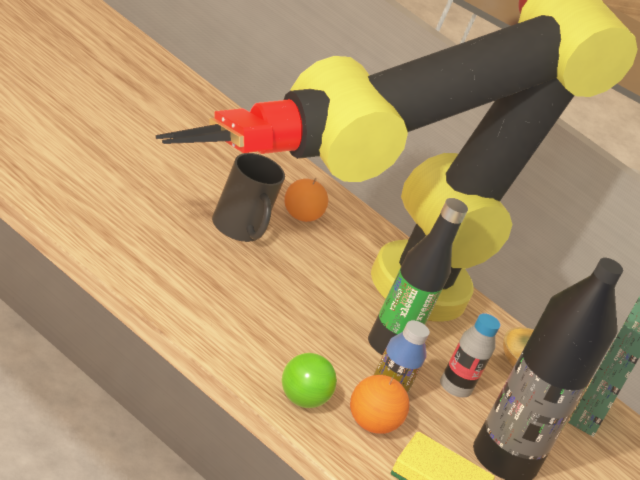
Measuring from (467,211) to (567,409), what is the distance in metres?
0.314

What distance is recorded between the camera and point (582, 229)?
287.9 cm

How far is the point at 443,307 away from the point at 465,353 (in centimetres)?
14.5

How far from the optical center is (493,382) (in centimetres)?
249.8

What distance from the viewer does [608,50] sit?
7.775 ft

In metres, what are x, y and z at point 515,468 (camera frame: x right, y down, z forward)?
(0.239, 0.279, 2.331)

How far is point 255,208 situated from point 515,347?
39.7cm

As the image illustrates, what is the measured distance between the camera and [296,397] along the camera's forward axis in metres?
2.283

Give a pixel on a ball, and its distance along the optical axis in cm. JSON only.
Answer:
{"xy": [309, 380], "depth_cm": 227.3}

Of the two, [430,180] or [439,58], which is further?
[430,180]

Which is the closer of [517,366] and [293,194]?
[517,366]

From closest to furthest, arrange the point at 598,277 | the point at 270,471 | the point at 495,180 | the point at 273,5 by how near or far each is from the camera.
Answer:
the point at 598,277 < the point at 495,180 < the point at 273,5 < the point at 270,471

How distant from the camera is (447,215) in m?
2.354

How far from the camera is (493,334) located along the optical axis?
2.400m

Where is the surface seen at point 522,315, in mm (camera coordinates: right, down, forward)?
(317, 118, 2987)

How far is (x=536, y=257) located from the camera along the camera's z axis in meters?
2.942

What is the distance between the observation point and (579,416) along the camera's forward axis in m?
2.473

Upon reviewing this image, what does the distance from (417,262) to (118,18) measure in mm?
774
